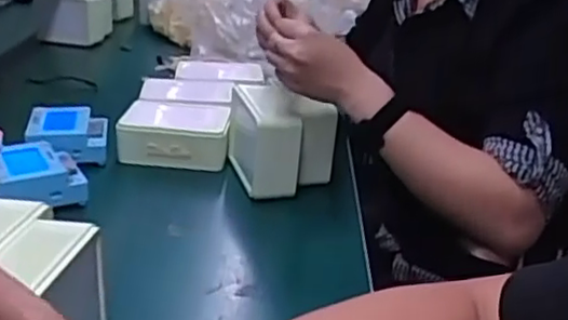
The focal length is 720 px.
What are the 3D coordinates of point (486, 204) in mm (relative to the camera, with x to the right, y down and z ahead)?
(203, 45, 733)

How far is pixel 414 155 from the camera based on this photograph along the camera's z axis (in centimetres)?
75.0

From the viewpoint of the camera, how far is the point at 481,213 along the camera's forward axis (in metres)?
0.745

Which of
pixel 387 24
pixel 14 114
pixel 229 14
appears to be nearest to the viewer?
pixel 387 24

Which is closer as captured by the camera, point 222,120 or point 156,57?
point 222,120

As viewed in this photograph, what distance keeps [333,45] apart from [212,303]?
0.946 feet

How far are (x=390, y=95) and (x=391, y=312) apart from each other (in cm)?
42.6

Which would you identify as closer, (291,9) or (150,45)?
(291,9)

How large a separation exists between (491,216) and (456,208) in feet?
0.130

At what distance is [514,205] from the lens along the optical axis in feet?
2.370

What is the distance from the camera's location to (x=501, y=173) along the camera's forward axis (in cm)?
72.6

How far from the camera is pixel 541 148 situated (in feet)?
2.342

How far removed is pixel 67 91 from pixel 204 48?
29.0 centimetres

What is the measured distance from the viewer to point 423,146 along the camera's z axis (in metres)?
0.750

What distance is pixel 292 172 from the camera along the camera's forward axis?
2.778ft

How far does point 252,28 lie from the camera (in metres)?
1.361

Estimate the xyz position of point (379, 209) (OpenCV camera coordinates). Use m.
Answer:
(0.133, 0.068, 1.011)

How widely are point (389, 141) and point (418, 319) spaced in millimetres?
419

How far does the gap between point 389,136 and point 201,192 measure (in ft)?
0.791

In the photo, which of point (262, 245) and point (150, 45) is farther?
point (150, 45)

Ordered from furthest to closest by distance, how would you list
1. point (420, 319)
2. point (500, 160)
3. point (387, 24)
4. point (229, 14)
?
point (229, 14), point (387, 24), point (500, 160), point (420, 319)

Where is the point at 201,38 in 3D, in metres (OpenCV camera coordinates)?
(-0.163, -0.239, 1.414)

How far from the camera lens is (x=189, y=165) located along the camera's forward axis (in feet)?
2.990
